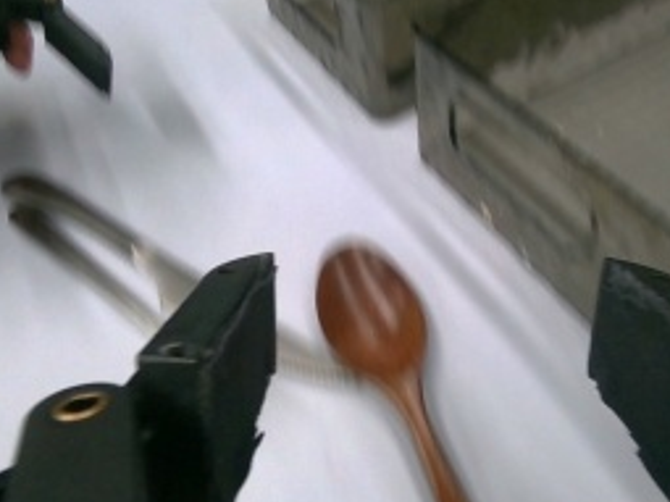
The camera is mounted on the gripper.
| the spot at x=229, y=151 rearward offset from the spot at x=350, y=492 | 12 cm |
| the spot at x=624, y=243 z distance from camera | 18 cm |
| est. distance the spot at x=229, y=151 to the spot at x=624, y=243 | 22 cm |
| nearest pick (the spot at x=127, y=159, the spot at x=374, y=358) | the spot at x=374, y=358 |
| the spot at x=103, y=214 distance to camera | 30 cm |
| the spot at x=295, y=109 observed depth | 34 cm |
